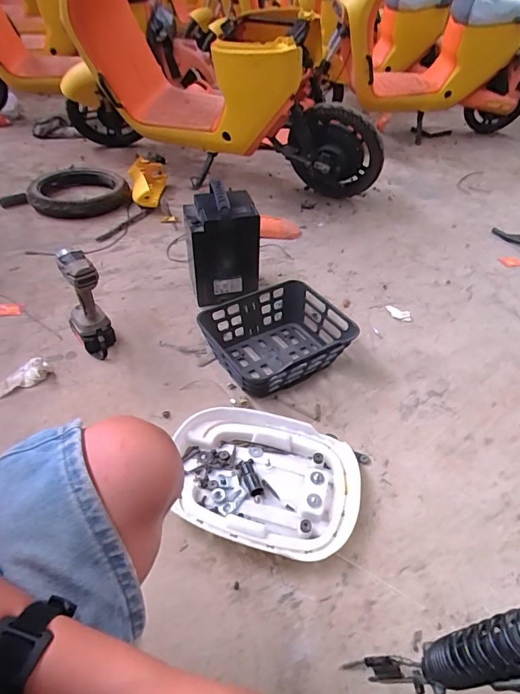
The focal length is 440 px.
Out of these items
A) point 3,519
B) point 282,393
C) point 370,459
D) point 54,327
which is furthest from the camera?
point 54,327

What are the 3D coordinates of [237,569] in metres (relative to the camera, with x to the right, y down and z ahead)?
(-0.038, 0.374, 0.738)

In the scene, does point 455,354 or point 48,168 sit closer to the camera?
point 455,354

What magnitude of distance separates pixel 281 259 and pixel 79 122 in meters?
1.23

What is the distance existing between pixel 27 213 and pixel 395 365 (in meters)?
1.35

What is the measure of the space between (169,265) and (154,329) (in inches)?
12.49

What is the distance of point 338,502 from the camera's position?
83.2 centimetres

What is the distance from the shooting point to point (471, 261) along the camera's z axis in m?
1.63

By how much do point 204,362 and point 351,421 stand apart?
0.39 m

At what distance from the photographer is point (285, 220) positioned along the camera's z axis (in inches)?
66.32

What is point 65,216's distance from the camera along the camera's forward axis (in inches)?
62.30

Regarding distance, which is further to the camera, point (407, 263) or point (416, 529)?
point (407, 263)

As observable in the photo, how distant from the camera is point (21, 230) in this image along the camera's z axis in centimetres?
150.3

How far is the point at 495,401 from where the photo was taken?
108.5 cm

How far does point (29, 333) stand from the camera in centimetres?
115.0

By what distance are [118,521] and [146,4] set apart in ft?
6.74

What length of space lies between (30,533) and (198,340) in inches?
32.57

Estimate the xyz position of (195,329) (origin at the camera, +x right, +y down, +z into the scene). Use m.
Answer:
(-0.177, -0.047, 1.193)

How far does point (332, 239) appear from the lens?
168.4 cm

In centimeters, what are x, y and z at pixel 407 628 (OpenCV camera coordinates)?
(22.9, 43.9, 68.1)

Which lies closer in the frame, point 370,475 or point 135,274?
point 370,475

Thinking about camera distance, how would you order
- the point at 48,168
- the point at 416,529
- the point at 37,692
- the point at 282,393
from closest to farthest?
the point at 37,692
the point at 416,529
the point at 282,393
the point at 48,168

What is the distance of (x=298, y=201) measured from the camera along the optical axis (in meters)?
1.88
